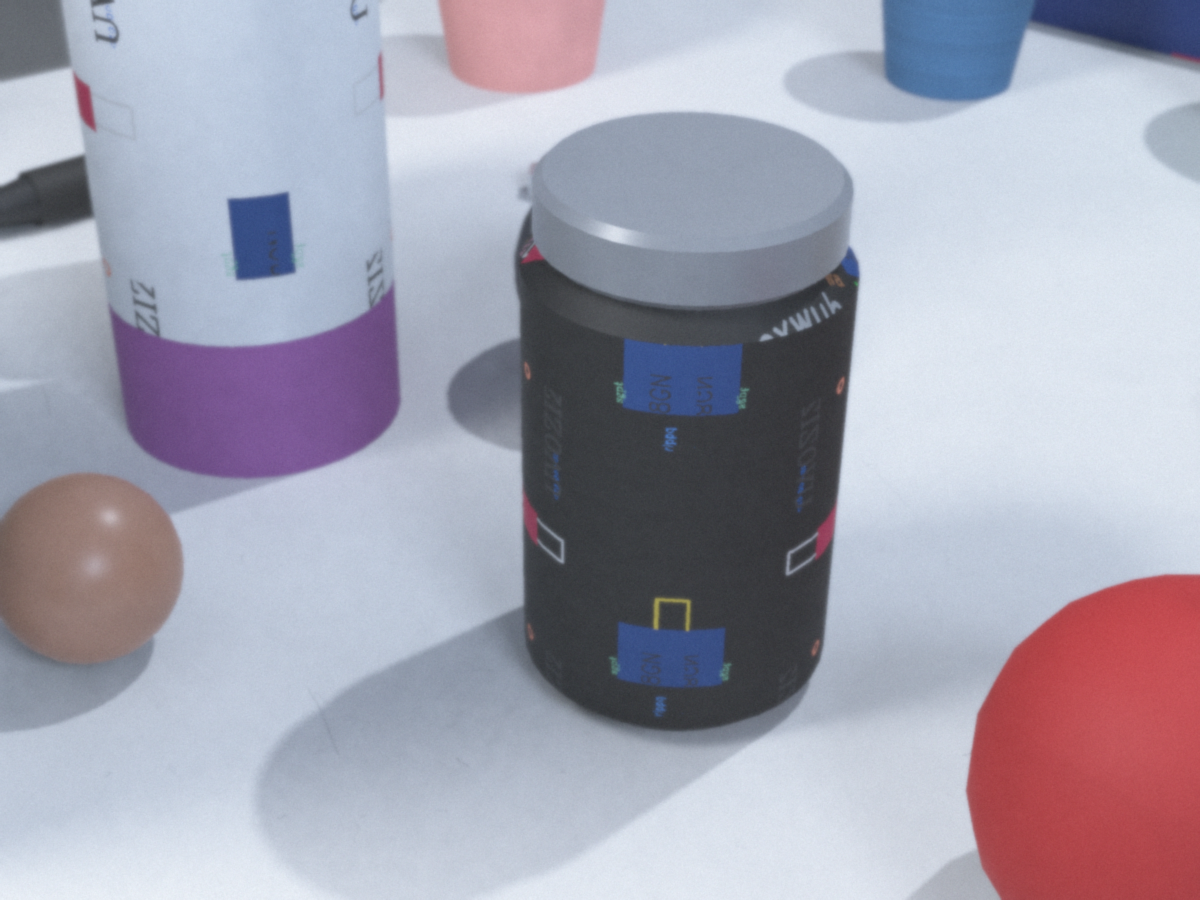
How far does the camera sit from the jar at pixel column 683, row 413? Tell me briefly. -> The jar at pixel column 683, row 413 sits about 13.8 inches away.
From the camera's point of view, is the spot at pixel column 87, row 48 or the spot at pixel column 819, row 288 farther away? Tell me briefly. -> It's the spot at pixel column 87, row 48.
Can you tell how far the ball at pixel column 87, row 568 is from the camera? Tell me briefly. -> Close to 15.5 inches.
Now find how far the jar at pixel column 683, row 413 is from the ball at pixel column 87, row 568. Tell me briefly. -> Roughly 5.4 inches in a straight line.
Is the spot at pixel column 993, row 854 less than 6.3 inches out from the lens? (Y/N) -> N
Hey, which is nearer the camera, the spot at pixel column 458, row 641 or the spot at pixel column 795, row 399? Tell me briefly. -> The nearer one is the spot at pixel column 795, row 399.
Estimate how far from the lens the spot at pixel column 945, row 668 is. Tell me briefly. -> Close to 16.6 inches.
